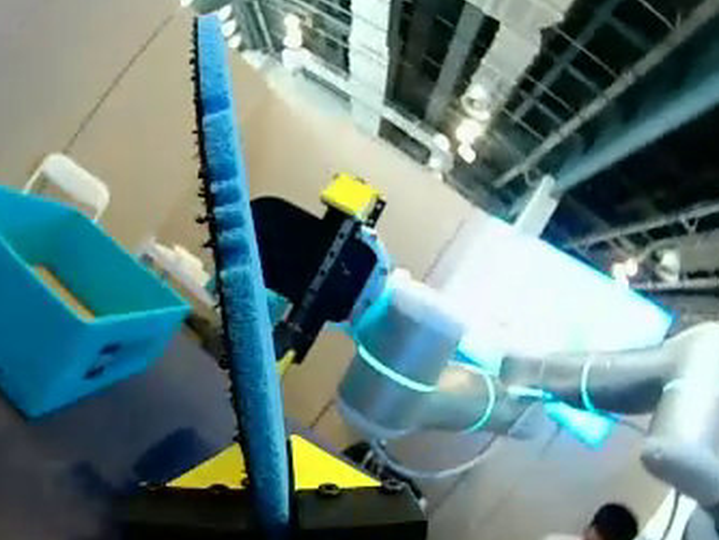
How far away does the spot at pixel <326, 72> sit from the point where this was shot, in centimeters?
694.3
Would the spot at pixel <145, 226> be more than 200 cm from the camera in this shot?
Yes.
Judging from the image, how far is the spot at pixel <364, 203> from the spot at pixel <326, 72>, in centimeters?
742.6
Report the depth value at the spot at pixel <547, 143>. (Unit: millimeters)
6188
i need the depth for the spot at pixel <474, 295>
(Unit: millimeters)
2110
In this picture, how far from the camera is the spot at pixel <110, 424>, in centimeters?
49.8
